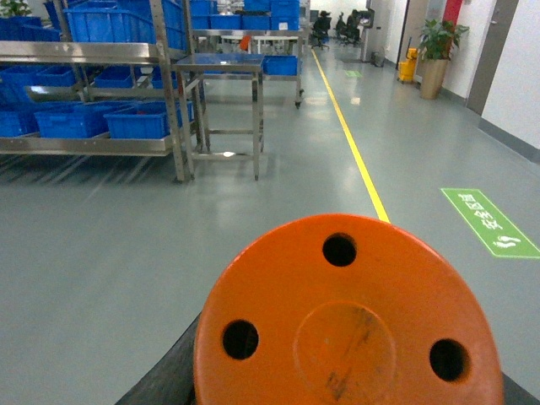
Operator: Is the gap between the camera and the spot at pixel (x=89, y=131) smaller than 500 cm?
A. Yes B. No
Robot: A.
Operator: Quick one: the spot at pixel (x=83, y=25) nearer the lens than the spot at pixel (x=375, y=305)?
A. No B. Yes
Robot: A.
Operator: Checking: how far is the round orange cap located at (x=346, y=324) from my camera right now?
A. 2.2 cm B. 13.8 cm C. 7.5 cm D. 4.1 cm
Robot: C.
